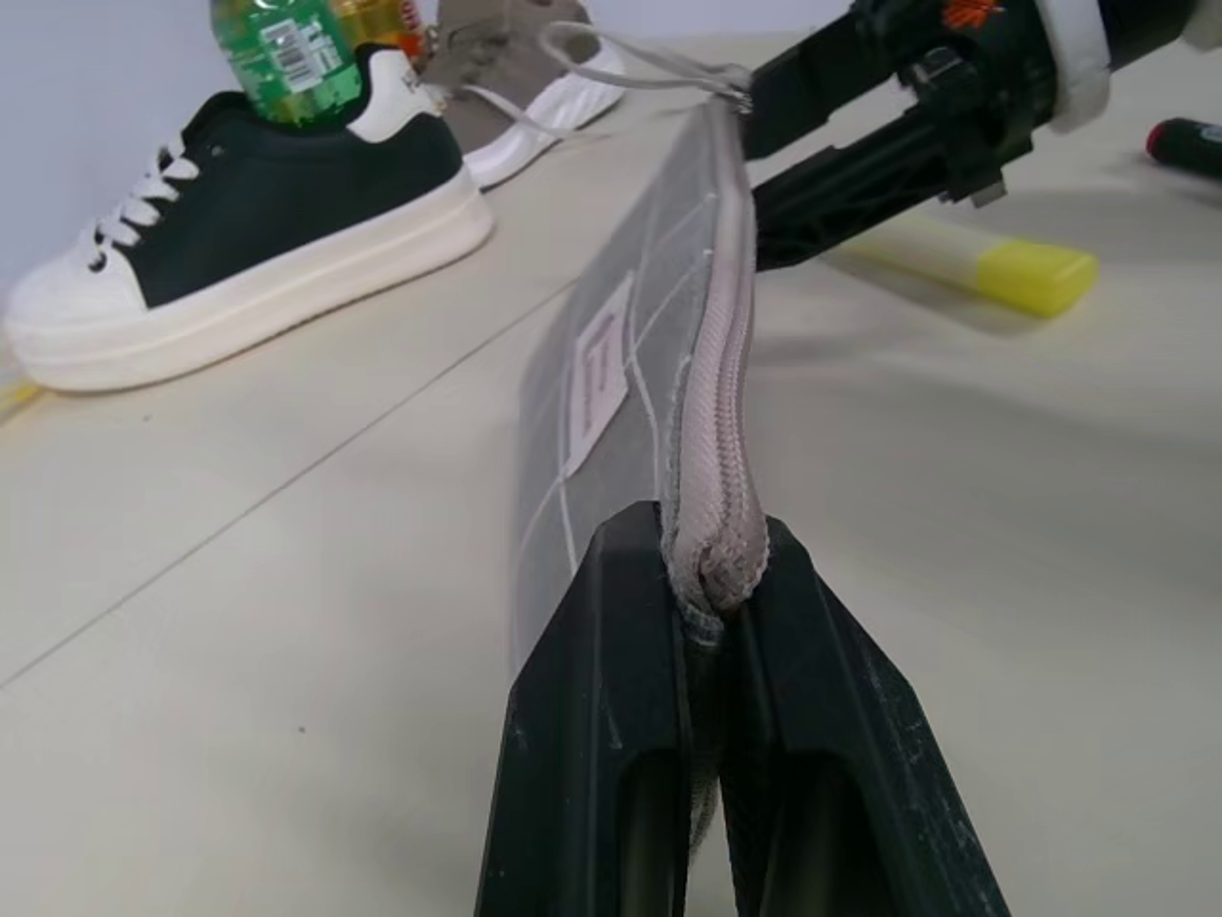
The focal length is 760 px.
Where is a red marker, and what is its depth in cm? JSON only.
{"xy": [1182, 146], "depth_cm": 32.2}
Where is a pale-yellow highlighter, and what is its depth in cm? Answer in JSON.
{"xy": [967, 264], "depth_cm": 28.5}
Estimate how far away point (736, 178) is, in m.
0.15
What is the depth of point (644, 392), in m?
0.12
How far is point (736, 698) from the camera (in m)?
0.07
